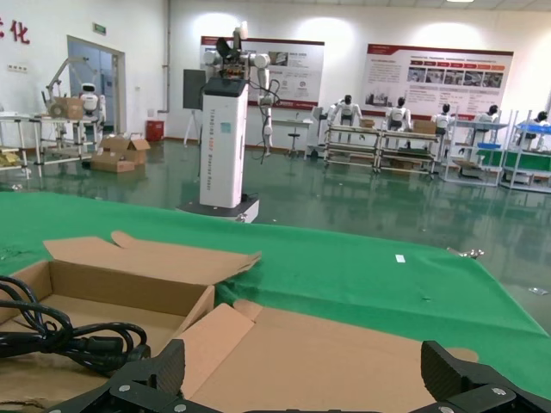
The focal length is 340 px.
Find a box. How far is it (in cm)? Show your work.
Location: (422, 126)
Edges: (413, 125), (435, 128)
Size in pixels = √((435 − 413)² + (128 − 125)²) = 22 px
Actual size ≈ 36.8 cm
Depth = focal length × actual size ÷ size in pixels = 340 × 36.8 ÷ 22 = 568.7 cm
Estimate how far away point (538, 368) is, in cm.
40.9
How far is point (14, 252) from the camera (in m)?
0.60
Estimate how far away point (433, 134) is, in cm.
570.6
